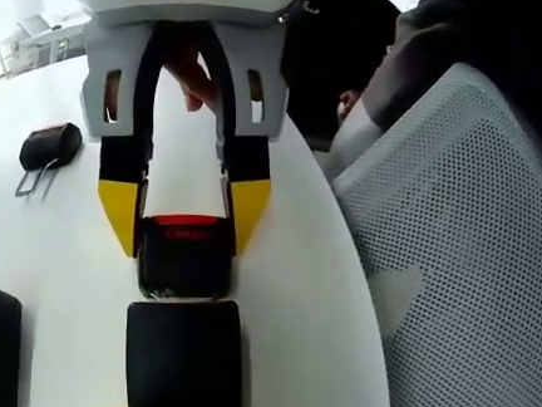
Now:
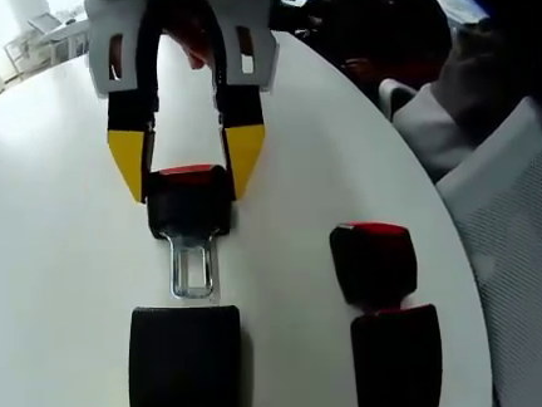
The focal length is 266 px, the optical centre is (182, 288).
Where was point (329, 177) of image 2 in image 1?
[167, 174]
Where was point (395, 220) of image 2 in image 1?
hidden
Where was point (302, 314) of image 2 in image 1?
[86, 301]
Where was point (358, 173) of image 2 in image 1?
[207, 168]
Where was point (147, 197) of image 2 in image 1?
moved
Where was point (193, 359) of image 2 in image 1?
out of view
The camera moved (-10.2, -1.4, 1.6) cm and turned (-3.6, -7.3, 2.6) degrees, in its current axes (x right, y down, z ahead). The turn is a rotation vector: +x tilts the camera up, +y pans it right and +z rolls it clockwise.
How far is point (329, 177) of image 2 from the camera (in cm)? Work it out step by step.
Same point in image 1: (167, 174)
Lens distortion: too large to triangulate
Estimated depth ~ 16.4 cm
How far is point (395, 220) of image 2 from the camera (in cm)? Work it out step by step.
Same point in image 1: hidden, so can't triangulate
Estimated depth ~ 14.7 cm
